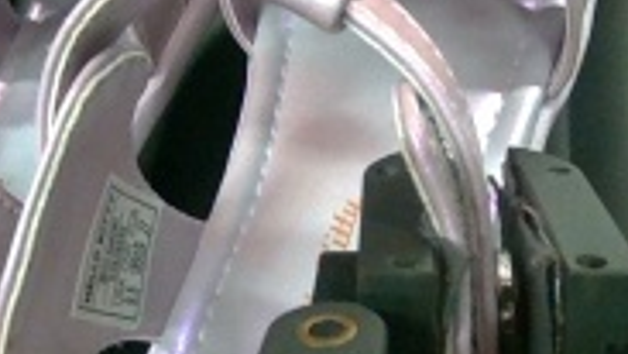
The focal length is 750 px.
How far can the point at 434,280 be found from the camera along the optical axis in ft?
0.251

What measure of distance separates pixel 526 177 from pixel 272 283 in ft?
0.130

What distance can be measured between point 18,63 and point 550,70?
0.121 m

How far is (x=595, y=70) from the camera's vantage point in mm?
159

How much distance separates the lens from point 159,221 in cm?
10.7

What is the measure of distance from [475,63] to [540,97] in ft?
0.038

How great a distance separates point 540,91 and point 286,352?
0.065 m

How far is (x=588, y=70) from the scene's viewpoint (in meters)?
0.159

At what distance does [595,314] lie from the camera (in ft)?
0.238

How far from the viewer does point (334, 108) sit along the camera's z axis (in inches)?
4.65

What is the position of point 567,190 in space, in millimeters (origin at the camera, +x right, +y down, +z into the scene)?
(31, 2, 88)

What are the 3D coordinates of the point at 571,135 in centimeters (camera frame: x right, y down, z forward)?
(5.5, -0.9, 15.4)

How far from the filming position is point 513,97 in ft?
0.371

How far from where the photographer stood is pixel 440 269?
80 mm

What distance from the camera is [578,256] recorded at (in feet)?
0.242

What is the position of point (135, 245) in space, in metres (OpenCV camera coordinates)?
(-0.023, 0.009, 0.101)

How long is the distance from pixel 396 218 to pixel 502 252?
1.3 cm
